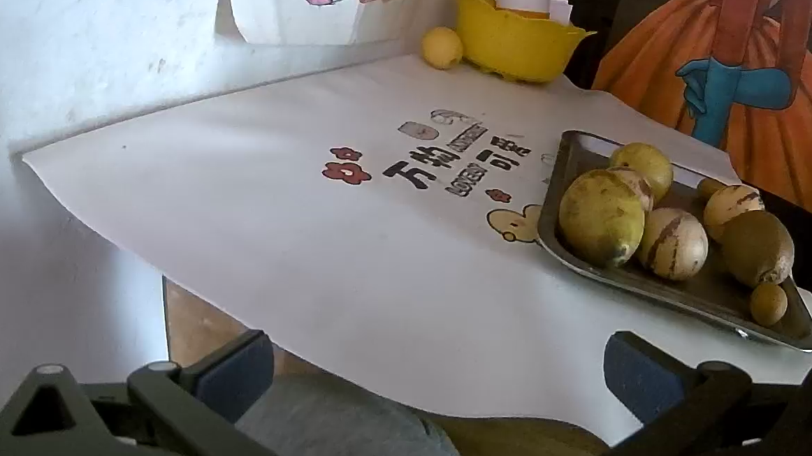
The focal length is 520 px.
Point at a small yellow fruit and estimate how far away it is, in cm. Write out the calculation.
Location: (441, 47)
Opposite edges: (420, 48), (463, 48)
Span in pixels = 463 - 420 = 43 px
True span ≈ 5.7 cm
Depth = focal length · true span / span in pixels = 520 · 5.7 / 43 = 68.9 cm
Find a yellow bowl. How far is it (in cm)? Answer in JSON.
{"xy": [518, 37], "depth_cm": 66.1}
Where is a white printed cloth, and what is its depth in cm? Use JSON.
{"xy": [323, 215], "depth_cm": 27.4}
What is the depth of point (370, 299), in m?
0.223
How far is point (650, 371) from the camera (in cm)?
10.9
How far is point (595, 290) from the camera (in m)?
0.276
